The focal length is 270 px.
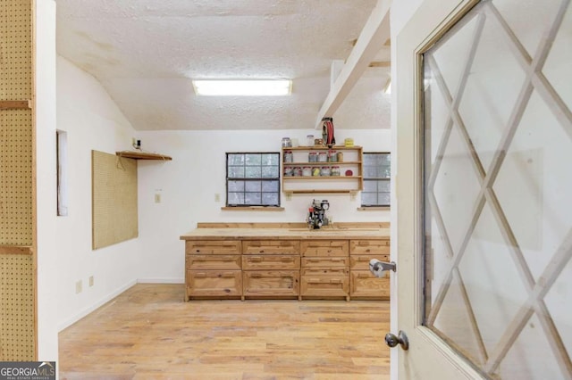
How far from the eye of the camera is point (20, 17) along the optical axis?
107 cm

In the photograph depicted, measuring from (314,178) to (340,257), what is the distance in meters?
1.15

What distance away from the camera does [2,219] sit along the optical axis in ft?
3.55

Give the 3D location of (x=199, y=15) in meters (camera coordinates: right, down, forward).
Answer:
(-0.64, -1.30, 1.99)

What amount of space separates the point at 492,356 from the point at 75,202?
133 inches

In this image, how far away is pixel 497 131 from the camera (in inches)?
23.5

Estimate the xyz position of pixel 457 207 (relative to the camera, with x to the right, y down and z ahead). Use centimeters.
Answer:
(46, 5, 72)

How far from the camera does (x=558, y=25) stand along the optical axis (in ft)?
1.55

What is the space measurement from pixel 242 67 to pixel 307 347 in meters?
2.71

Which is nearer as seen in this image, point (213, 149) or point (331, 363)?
point (331, 363)

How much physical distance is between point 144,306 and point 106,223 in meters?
1.07

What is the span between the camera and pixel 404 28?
2.89ft

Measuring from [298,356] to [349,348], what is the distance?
464 mm

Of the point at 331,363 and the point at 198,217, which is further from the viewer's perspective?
the point at 198,217

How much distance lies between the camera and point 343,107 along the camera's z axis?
347 cm

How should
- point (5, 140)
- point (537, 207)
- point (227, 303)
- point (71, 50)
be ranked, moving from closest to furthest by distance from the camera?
1. point (537, 207)
2. point (5, 140)
3. point (71, 50)
4. point (227, 303)

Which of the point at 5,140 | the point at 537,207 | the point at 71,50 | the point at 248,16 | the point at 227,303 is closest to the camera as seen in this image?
the point at 537,207

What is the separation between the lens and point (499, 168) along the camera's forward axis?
0.59 meters

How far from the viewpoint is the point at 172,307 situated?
9.98 ft

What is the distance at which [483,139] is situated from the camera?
0.63 m

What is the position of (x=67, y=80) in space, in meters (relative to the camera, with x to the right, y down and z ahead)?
(-2.14, -1.07, 2.62)

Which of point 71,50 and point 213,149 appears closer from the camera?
point 71,50

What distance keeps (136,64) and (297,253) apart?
267cm
